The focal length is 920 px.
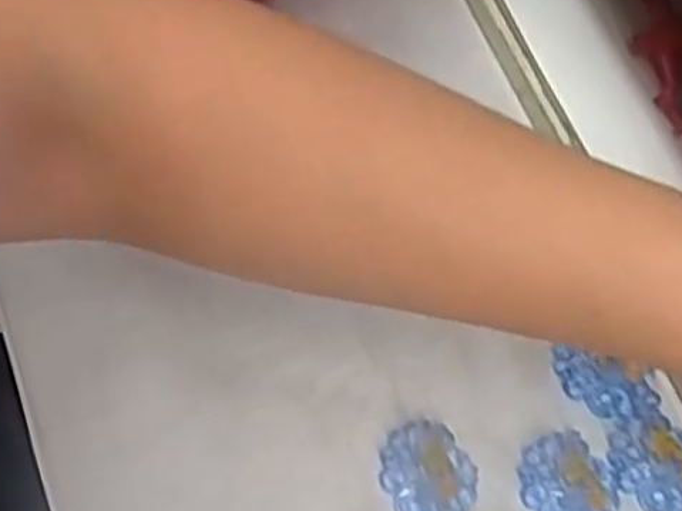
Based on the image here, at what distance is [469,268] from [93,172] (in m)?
0.10

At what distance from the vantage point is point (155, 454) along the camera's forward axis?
0.31 meters

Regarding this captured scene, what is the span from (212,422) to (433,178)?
5.05 inches

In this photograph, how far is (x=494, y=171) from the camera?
0.808 ft

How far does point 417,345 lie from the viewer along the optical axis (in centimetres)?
33.2

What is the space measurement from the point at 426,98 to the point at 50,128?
0.325 ft

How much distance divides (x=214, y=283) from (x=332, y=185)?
103mm

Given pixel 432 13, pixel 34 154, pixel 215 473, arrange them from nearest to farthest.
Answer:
pixel 34 154 → pixel 215 473 → pixel 432 13

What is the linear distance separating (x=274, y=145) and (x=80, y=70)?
2.11 inches

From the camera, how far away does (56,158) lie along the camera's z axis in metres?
0.24

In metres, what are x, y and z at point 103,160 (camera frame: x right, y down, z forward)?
(-0.064, -0.025, 0.242)

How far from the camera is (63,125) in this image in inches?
9.16

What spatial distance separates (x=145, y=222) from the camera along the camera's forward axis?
0.26 metres

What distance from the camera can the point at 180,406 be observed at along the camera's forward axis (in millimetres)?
322

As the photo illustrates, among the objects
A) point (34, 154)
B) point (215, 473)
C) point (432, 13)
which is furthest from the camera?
point (432, 13)

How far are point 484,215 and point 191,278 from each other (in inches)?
5.22

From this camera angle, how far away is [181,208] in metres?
0.26

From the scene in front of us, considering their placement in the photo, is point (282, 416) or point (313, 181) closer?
point (313, 181)

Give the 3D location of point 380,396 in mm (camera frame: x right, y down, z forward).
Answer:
(14, 50, 328)

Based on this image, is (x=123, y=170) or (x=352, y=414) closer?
(x=123, y=170)

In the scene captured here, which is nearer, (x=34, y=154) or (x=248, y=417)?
(x=34, y=154)

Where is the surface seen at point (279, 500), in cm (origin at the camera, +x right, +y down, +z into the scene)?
(-2.1, 8.3, 31.2)

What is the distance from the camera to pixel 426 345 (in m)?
0.33
